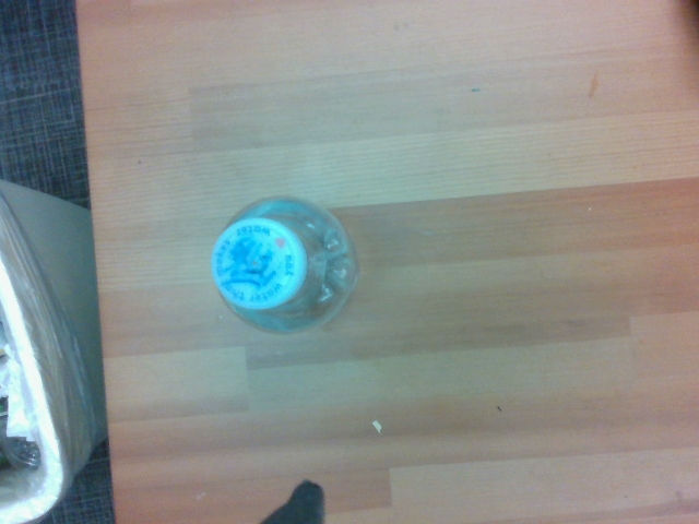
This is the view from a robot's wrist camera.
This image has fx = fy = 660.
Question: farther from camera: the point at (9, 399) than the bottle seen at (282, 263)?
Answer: Yes

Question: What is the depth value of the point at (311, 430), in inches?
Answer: Its depth is about 17.3in.

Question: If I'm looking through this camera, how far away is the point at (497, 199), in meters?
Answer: Roughly 0.440m from the viewpoint.

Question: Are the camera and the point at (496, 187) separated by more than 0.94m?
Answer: No

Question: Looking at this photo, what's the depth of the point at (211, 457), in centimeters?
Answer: I'd say 44.0cm.

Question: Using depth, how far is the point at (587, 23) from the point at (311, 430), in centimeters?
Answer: ~32.6cm

